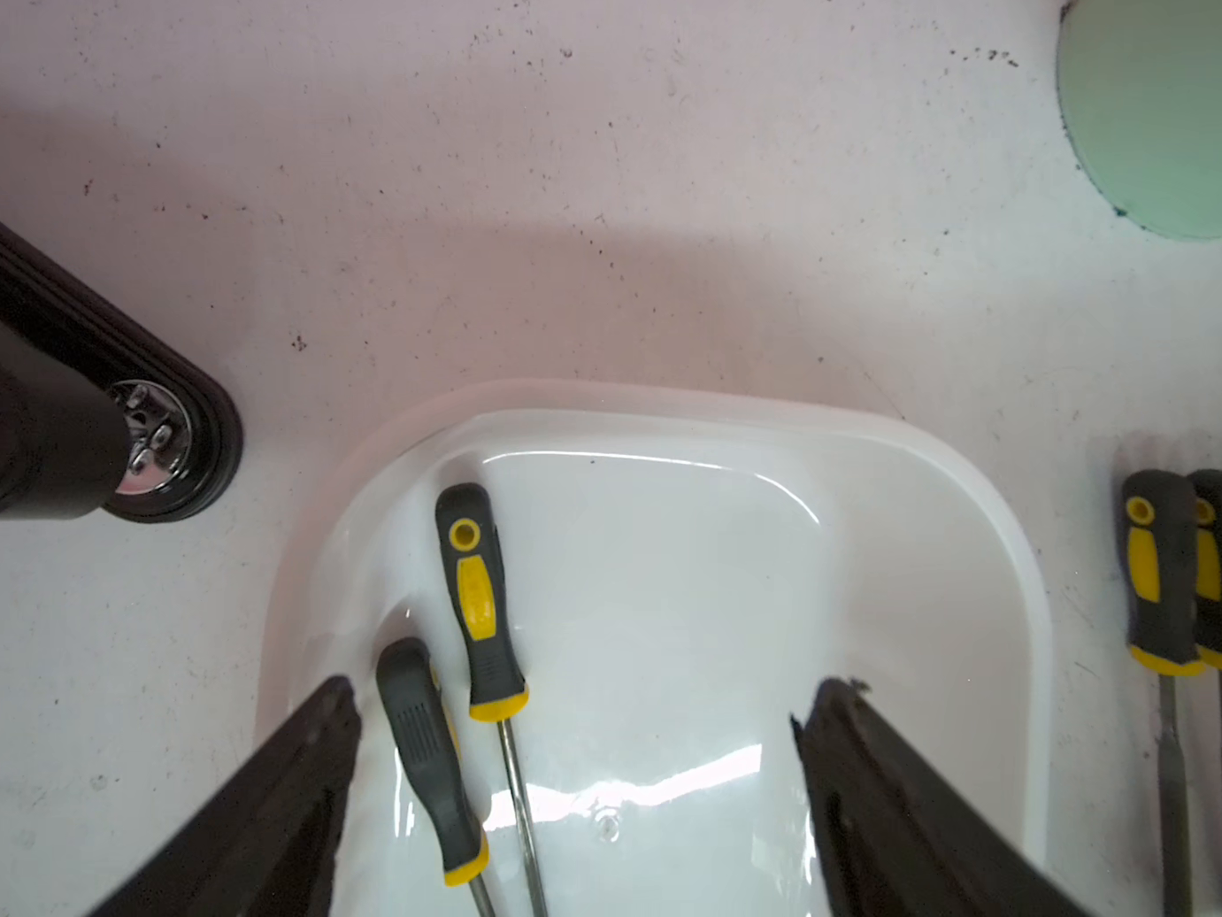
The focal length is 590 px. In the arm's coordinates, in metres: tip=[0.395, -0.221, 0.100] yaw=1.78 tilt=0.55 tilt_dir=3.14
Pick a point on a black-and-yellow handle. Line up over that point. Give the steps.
Black-and-yellow handle: pixel (472, 560)
Spot straight below the gripper: (543, 575)
Offset right in the image ≈ -0.021 m
Offset up in the image ≈ 0.008 m
Image right, in the arm's axes = (cos(yaw), sin(yaw)) = (cos(1.78), sin(1.78)) = (-0.208, 0.978)
Image up, in the arm's axes = (-sin(yaw), cos(yaw)) = (-0.978, -0.208)
Move = offset right × image right + offset up × image up = -0.021 × (-0.208, 0.978) + 0.008 × (-0.978, -0.208) = (-0.003, -0.022) m
Goal = tip + move = (0.395, -0.221) + (-0.003, -0.022) = (0.392, -0.243) m
Length of the move = √((-0.003)² + (-0.022)²) = 0.022 m
Lined up before the move (within 0.02 m)? 0.022 ≥ 0.02, so no
